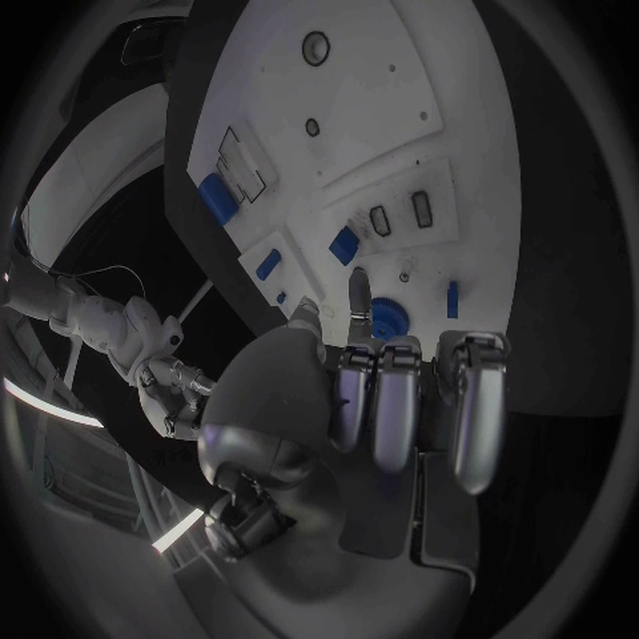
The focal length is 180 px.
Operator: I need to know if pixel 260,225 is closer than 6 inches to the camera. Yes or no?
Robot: no
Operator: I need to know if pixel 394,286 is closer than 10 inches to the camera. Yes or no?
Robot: yes
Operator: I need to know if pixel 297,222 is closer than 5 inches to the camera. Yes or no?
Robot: no
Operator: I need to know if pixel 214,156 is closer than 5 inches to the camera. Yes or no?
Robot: no
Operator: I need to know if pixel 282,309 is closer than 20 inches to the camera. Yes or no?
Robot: yes
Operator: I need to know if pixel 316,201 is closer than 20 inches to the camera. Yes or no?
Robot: yes
